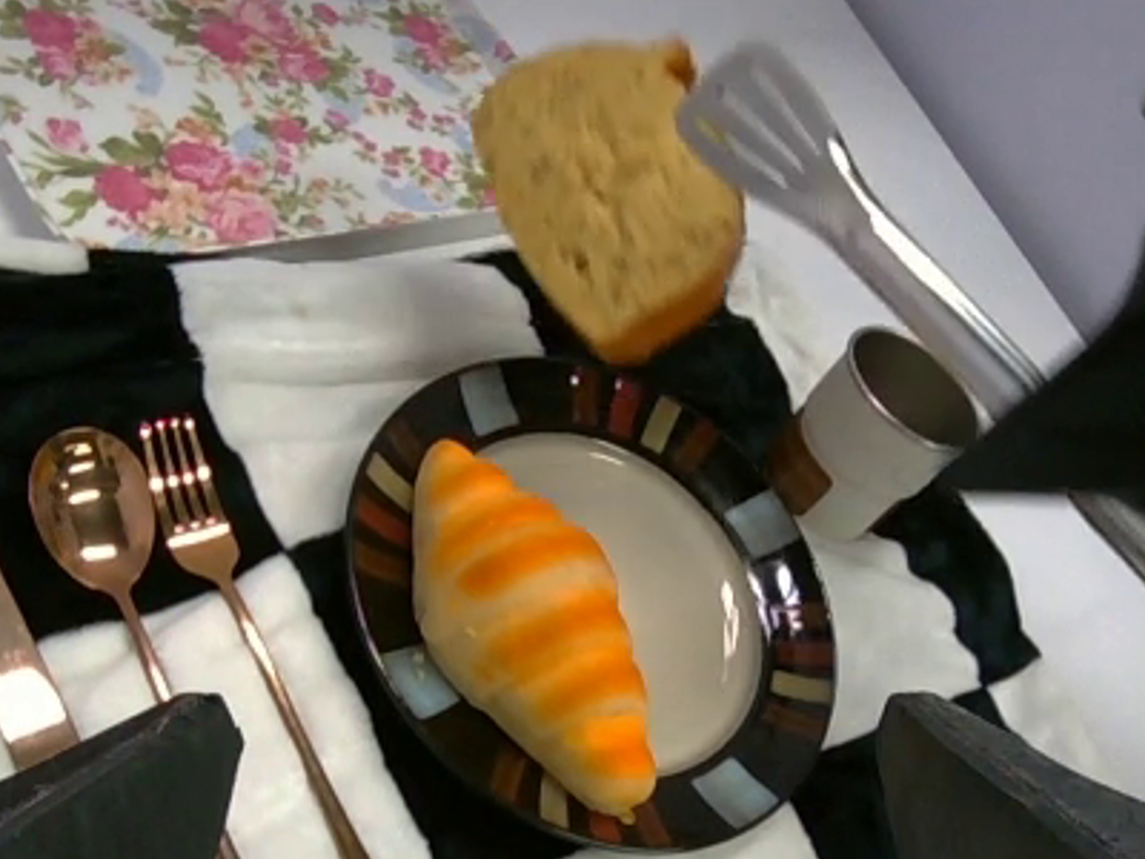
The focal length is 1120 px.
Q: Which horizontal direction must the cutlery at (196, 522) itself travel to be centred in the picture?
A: right
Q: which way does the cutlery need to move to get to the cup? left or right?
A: right
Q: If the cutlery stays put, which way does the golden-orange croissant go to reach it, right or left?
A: left
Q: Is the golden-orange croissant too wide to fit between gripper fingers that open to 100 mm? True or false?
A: false
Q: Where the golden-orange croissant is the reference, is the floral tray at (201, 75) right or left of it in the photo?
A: left
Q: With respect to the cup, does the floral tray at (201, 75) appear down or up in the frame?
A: up
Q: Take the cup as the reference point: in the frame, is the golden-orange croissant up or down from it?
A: down
